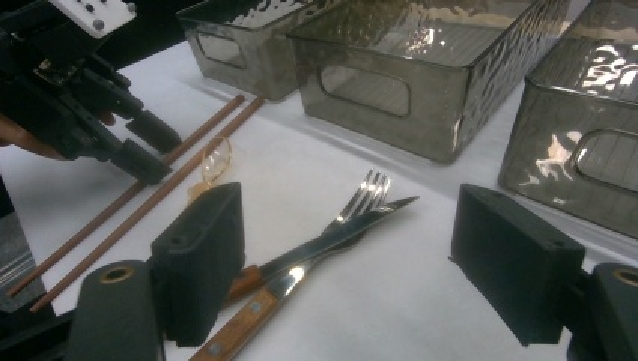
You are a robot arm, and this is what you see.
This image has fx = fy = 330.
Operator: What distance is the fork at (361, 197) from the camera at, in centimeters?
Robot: 22.9
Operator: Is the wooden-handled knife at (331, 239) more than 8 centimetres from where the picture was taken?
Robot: Yep.
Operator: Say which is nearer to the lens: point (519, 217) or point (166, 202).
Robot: point (519, 217)
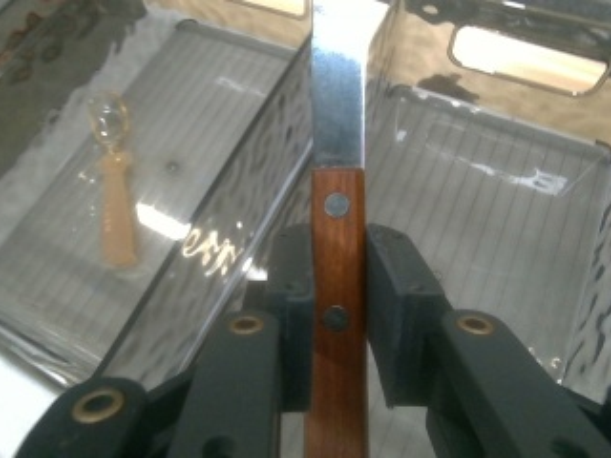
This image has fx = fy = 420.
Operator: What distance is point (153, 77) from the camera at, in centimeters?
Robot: 31.5
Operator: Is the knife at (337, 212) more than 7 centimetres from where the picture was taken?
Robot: Yep.
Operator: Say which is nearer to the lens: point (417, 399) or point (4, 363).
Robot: point (417, 399)
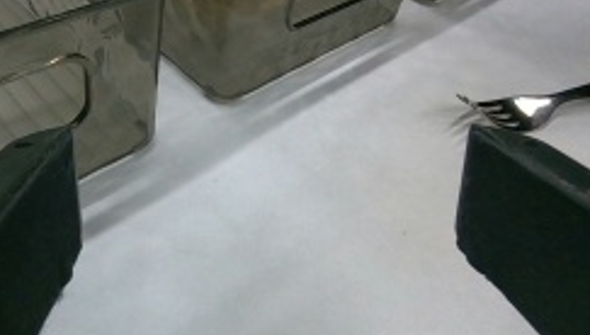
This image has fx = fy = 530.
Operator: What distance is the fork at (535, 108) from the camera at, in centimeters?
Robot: 29.0
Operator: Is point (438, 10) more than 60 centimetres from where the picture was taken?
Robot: Nope.
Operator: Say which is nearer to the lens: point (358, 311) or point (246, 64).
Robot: point (358, 311)
